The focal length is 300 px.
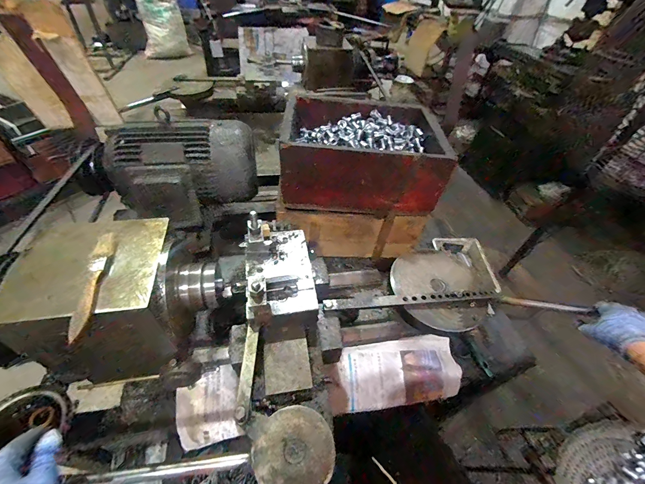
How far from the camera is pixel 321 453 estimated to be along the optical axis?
367mm

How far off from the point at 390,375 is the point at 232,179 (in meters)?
0.54

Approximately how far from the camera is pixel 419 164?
22.90 inches

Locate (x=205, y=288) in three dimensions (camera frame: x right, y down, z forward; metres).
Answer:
(-0.172, 0.069, 0.433)

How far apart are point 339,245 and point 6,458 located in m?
0.61

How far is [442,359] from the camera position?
1.990 feet

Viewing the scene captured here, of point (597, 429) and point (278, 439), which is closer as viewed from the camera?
point (278, 439)

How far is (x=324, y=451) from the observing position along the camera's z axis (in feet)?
1.21

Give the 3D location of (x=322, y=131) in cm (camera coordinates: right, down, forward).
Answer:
(-0.1, -26.4, 70.6)

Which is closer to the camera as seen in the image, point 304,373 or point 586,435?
point 304,373

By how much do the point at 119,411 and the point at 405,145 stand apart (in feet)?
2.57

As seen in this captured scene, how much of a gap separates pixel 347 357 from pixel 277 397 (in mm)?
196

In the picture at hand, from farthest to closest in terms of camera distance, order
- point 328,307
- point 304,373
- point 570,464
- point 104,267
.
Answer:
1. point 570,464
2. point 328,307
3. point 304,373
4. point 104,267

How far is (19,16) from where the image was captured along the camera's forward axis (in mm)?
579

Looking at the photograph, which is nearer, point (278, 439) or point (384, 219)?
point (278, 439)

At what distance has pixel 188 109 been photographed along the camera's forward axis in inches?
48.18

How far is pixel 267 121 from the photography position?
4.006 feet

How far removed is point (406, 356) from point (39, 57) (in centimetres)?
101.4

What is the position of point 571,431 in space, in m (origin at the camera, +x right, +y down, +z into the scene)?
(0.524, 0.400, 0.622)

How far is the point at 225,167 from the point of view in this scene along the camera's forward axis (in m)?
0.66

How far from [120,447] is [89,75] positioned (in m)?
0.80

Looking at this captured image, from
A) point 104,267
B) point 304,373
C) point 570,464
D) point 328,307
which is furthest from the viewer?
point 570,464

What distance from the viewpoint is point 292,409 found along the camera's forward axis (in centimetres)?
40.1
